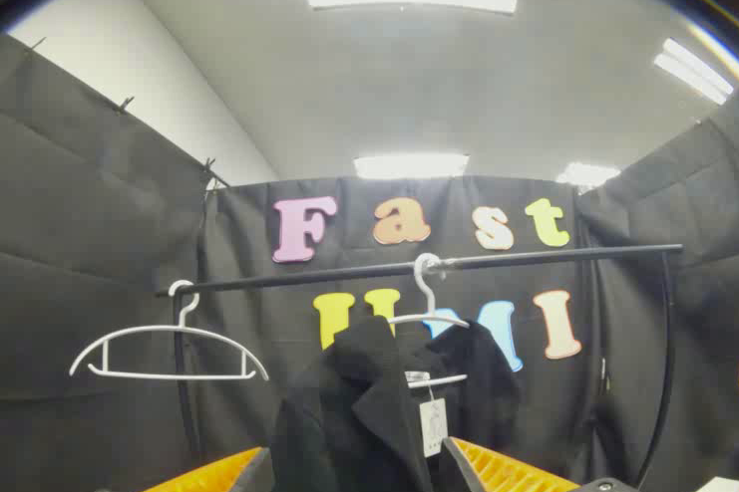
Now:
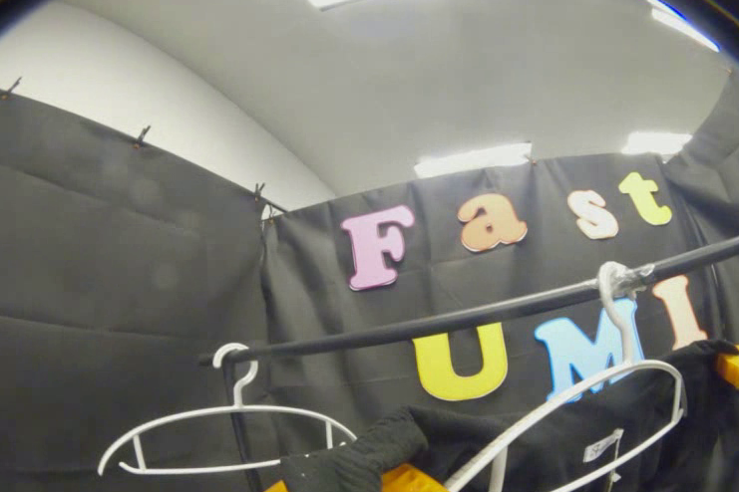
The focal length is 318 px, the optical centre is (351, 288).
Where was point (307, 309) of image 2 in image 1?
[234, 272]
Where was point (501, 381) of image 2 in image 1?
hidden
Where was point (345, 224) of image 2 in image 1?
[278, 205]
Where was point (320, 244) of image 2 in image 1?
[253, 219]
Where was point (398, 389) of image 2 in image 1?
[301, 351]
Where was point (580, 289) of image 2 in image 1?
[402, 266]
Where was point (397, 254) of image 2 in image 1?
[317, 236]
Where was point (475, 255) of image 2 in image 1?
[381, 246]
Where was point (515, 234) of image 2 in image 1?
[419, 234]
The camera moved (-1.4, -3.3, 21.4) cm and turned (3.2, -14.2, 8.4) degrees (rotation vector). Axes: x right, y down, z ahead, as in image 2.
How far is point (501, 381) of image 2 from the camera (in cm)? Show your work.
In image 1: hidden, so can't triangulate
Estimated depth ≈ 86.9 cm
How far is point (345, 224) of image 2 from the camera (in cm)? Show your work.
In image 1: (278, 205)
Lens distortion: too large to triangulate
Estimated depth ≈ 130.9 cm
